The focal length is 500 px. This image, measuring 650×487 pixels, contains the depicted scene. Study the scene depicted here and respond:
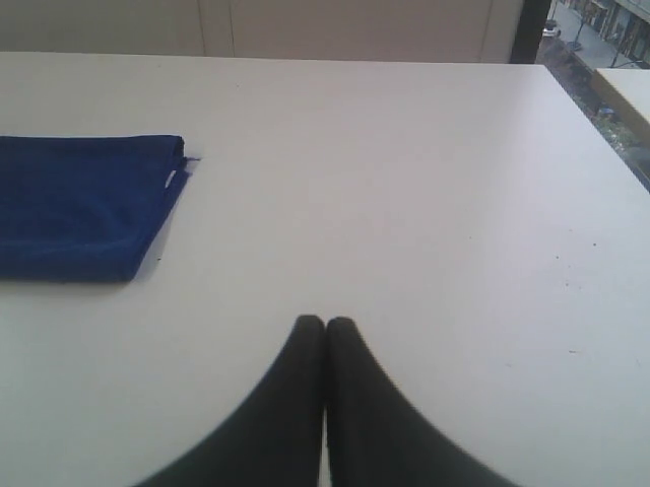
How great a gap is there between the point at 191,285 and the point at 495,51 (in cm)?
75.3

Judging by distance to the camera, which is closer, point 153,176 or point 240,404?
point 240,404

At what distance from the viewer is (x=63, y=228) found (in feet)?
1.246

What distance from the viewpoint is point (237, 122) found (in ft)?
1.774

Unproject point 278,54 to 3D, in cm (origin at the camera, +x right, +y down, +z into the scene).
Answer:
(-7.8, -29.6, 87.9)

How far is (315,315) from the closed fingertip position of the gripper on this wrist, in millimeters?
205

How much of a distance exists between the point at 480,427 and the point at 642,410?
0.091 m

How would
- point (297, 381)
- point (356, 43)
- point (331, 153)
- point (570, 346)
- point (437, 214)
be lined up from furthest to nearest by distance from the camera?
point (356, 43), point (331, 153), point (437, 214), point (570, 346), point (297, 381)

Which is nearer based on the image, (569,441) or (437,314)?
(569,441)

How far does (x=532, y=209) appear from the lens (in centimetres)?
41.8

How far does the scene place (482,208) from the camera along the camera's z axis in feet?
1.375

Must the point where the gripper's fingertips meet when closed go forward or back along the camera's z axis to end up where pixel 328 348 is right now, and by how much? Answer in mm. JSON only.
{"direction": "back", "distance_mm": 21}

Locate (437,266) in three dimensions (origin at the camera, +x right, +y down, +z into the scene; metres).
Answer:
(0.082, 0.031, 0.362)

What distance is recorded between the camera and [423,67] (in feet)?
2.198

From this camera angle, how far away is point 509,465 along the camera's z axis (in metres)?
0.248

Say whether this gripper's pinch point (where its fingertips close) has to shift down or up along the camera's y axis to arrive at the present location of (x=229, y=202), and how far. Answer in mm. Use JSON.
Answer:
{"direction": "up", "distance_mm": 49}

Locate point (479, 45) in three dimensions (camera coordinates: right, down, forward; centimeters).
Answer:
(27.1, -30.9, 87.4)

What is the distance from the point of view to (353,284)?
0.347 meters

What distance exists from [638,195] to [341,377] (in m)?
0.441

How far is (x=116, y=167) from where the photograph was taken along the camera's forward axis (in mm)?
449

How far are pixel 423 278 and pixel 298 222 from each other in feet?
0.364

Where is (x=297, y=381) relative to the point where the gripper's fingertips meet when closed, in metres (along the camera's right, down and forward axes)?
(-0.004, -0.005, -0.034)

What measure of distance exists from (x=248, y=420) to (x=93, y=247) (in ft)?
1.060

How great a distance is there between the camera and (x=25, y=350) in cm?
30.2

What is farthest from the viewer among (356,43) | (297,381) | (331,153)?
(356,43)

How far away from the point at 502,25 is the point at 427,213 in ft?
1.936

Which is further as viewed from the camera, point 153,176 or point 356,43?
point 356,43
